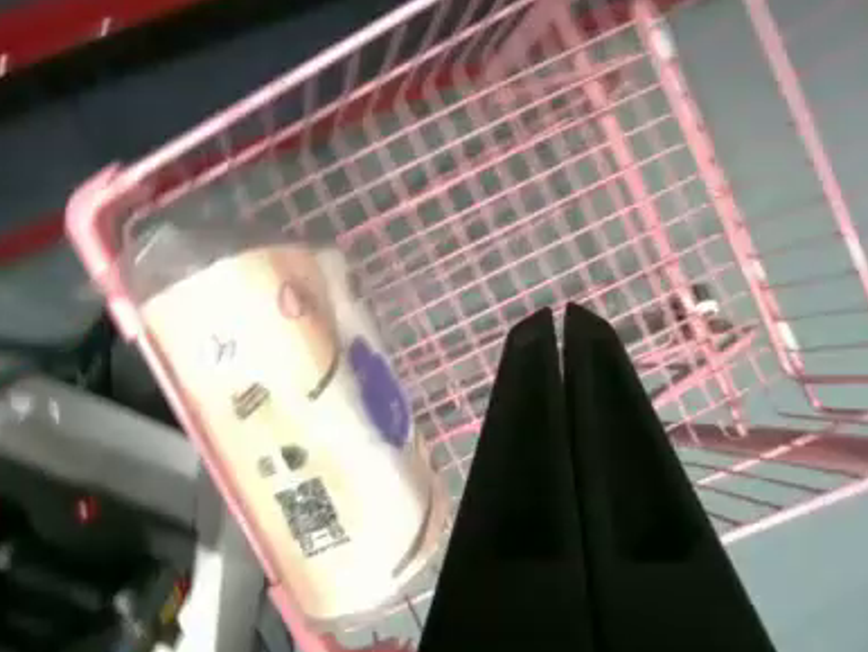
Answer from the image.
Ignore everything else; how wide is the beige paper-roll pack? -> about 10.9 cm
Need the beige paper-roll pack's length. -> about 18.7 cm
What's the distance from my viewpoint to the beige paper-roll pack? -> about 35.3 cm
